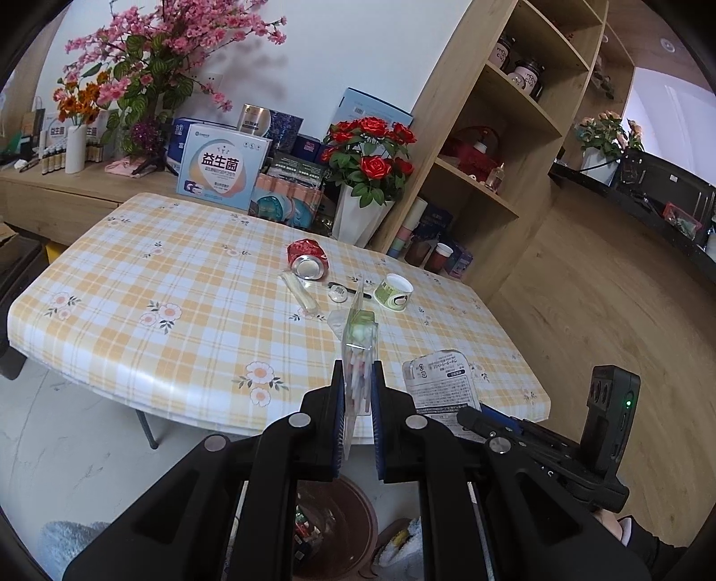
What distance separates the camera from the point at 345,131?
69.5 centimetres

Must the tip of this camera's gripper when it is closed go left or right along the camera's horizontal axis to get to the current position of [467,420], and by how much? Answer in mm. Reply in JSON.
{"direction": "right", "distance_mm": 96}

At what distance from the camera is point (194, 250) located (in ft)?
1.608

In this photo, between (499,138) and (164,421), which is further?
(499,138)

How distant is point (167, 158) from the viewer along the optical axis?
787 mm

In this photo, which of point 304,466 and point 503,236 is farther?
point 503,236

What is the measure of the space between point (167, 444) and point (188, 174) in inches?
31.85

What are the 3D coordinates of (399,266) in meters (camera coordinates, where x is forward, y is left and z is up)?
(0.859, -0.138, 0.096)

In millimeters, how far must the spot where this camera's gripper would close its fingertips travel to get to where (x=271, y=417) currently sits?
240

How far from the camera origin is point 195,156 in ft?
2.171

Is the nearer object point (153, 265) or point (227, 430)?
point (227, 430)

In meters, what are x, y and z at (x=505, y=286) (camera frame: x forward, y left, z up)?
(1.003, -0.604, 0.042)

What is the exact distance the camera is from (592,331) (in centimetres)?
60.8

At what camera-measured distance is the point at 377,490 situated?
2.343ft

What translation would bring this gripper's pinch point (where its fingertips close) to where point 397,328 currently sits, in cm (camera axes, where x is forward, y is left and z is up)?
(44.3, -8.6, -3.2)

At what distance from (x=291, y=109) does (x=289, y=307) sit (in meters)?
0.837

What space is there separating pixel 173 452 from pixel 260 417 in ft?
1.727

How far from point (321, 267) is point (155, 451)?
0.679 meters

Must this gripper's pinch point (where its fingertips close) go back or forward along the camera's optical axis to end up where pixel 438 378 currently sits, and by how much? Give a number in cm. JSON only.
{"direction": "forward", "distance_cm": 12.5}

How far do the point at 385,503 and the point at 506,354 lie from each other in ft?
1.936

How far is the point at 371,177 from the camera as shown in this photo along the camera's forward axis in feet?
2.177

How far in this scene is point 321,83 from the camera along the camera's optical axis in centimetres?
80.7

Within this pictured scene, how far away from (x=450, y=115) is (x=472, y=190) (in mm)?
558

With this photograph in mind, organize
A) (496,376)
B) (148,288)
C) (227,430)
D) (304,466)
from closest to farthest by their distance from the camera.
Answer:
(304,466) < (227,430) < (148,288) < (496,376)

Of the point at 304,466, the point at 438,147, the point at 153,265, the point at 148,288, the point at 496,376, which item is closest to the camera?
the point at 304,466

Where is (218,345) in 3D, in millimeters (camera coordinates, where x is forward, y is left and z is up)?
(352, 195, -69)

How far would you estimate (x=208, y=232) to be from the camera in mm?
564
